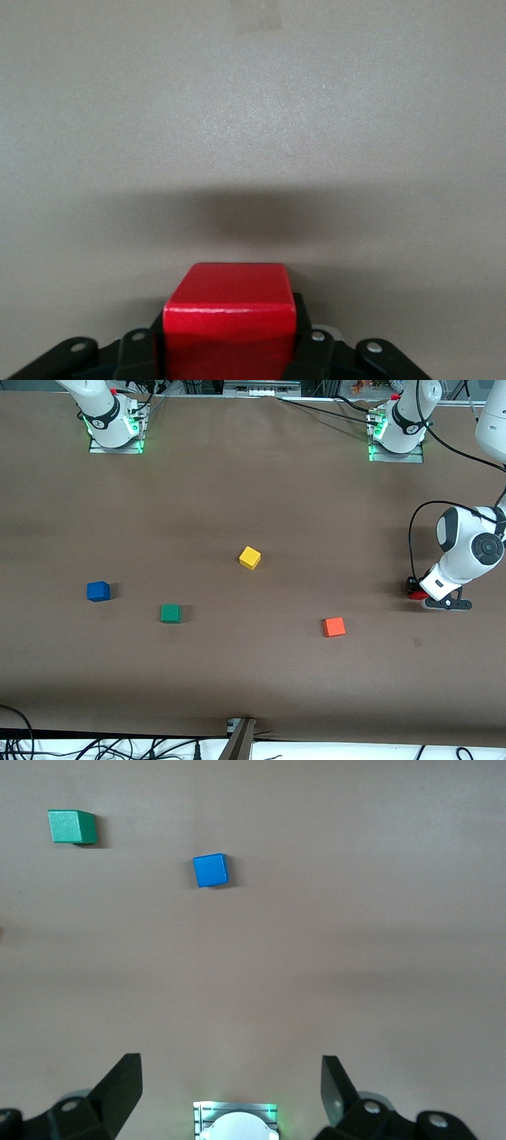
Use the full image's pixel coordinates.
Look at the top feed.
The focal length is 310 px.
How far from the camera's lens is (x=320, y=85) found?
0.147 meters

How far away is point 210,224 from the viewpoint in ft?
0.507

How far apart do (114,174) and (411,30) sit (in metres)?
0.159

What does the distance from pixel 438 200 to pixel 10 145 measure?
21.5cm

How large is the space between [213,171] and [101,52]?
79mm

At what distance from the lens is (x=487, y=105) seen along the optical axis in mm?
146

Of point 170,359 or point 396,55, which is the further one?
point 396,55

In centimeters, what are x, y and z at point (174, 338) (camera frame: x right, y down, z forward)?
(-3.0, 5.4, 11.3)

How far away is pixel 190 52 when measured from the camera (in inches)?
5.76

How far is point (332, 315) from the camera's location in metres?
0.159

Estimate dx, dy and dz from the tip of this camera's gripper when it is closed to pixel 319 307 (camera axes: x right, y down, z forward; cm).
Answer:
(4.4, -0.3, -0.6)

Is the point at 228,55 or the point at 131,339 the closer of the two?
the point at 131,339

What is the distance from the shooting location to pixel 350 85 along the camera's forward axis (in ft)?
0.481

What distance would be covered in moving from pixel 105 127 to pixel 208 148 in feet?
0.172

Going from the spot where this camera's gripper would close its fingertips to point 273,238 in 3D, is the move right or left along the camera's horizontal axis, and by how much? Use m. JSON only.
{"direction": "right", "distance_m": 0.019}

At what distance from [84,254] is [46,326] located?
45 mm

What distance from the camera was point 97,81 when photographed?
0.487 feet

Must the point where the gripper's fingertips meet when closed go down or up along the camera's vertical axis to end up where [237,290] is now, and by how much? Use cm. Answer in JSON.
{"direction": "up", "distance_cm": 2.3}

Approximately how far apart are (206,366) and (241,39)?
14.3cm

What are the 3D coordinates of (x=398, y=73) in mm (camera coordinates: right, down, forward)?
(69, -58, 146)

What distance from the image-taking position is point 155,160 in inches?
5.97

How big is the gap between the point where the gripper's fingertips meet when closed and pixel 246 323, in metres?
0.054

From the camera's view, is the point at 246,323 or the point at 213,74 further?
the point at 213,74

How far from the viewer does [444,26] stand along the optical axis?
0.143m

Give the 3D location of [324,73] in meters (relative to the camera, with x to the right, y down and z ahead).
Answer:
(0.033, -0.057, 0.146)
